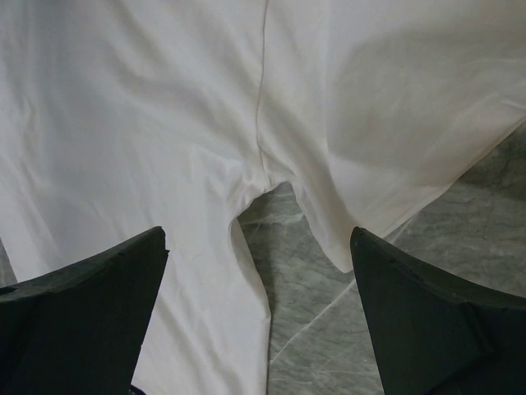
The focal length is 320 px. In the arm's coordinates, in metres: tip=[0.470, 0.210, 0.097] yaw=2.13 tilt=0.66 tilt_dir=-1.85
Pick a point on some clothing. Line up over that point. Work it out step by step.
Clothing: at (152, 113)
Where the gripper would land: (304, 194)
Gap right in the image ≈ -0.133 m
Gap up in the image ≈ 0.037 m
Image right, in the arm's axes = (cos(yaw), sin(yaw)) = (cos(2.13), sin(2.13)) = (-0.531, 0.848)
Image up, in the arm's axes = (-sin(yaw), cos(yaw)) = (-0.848, -0.531)
Move = gap right · image right + gap up · image up = -0.133 · (-0.531, 0.848) + 0.037 · (-0.848, -0.531) = (0.039, -0.132) m
Target = tip + move = (0.470, 0.210) + (0.039, -0.132) = (0.509, 0.078) m
Length of the move = √(0.039² + (-0.132)²) = 0.138 m
Already lined up (within 0.02 m)? 0.138 ≥ 0.02, so no
